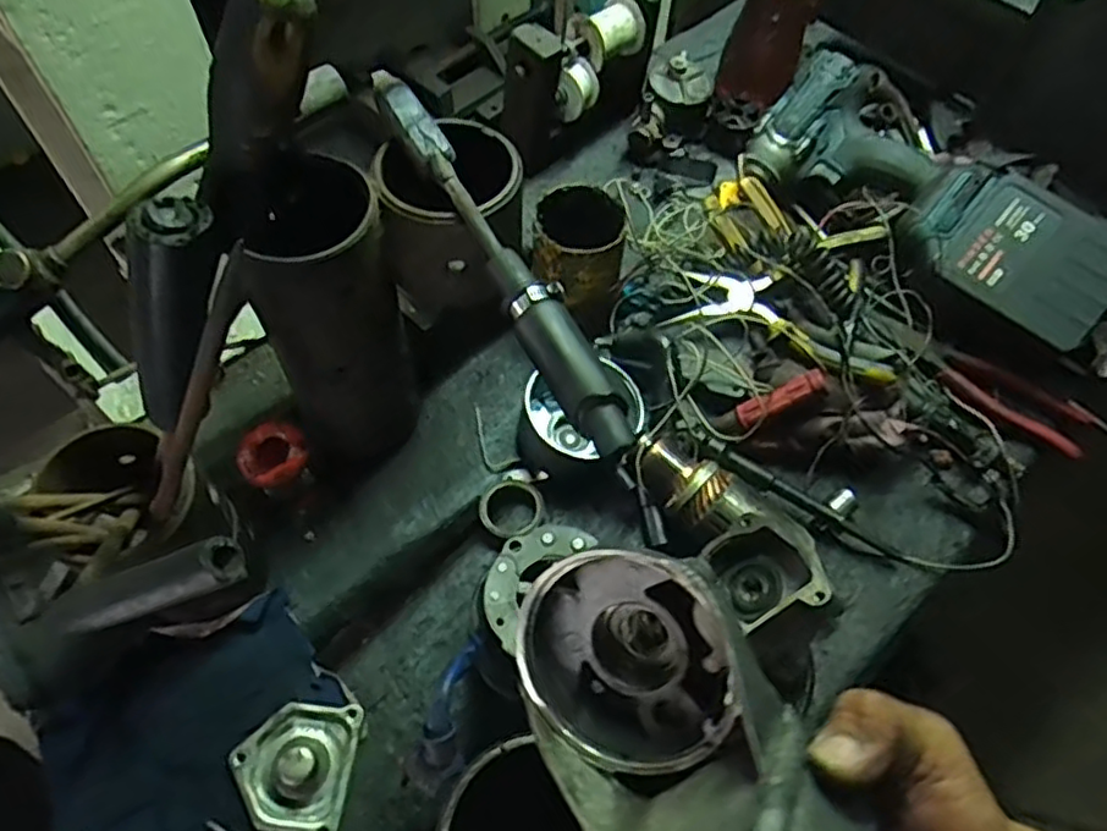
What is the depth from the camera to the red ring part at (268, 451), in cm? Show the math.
Opposite edges: (236, 455), (308, 455)
True size across the view ~ 5.2 cm
Size in the image = 308 - 236 = 72 px
Focal length ~ 750 px
Distance = focal length * true size / size in the image = 750 * 5.2 / 72 = 54.2 cm
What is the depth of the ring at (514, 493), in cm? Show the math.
Opposite edges: (477, 510), (544, 510)
True size across the view ~ 5.1 cm
Size in the image = 544 - 477 = 67 px
Distance = focal length * true size / size in the image = 750 * 5.1 / 67 = 57.1 cm
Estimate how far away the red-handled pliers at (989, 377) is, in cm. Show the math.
Opposite edges: (909, 327), (1106, 432)
True size across the view ~ 19.0 cm
Size in the image = sqrt((1106 - 909)**2 + (432 - 327)**2) = 223 px
Distance = focal length * true size / size in the image = 750 * 19.0 / 223 = 63.9 cm
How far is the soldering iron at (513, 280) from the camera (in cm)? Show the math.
Opposite edges: (383, 72), (621, 457)
True size across the view ~ 24.2 cm
Size in the image = sqrt((621 - 383)**2 + (457 - 72)**2) = 453 px
Distance = focal length * true size / size in the image = 750 * 24.2 / 453 = 40.1 cm
